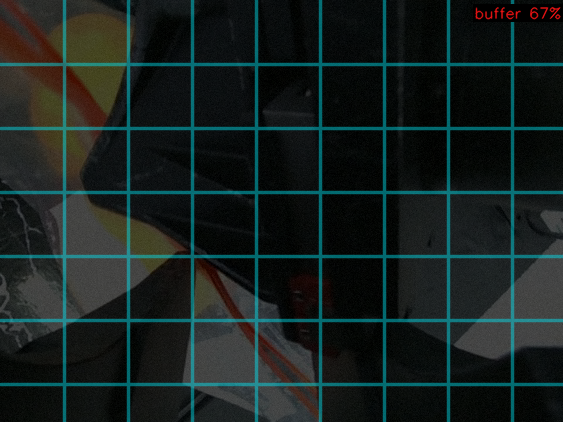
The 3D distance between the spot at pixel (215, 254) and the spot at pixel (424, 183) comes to 0.058 m.
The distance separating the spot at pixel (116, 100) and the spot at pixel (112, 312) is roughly 0.048 m.
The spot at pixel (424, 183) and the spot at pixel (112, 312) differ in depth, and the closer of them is the spot at pixel (424, 183).
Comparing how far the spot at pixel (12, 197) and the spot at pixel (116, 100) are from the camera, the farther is the spot at pixel (12, 197).
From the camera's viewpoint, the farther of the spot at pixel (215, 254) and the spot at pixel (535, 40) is the spot at pixel (215, 254).
